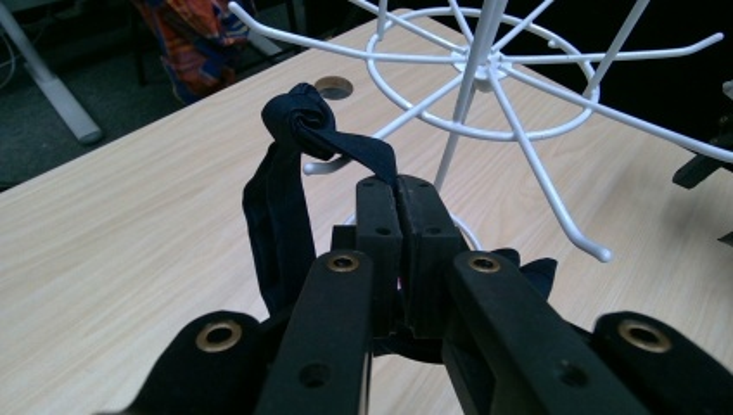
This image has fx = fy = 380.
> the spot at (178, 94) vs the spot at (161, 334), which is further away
The spot at (178, 94).
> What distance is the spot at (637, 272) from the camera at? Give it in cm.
Approximately 35.2 centimeters.
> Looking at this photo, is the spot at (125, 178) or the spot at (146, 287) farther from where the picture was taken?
The spot at (125, 178).
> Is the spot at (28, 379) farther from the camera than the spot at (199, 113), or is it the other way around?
The spot at (199, 113).
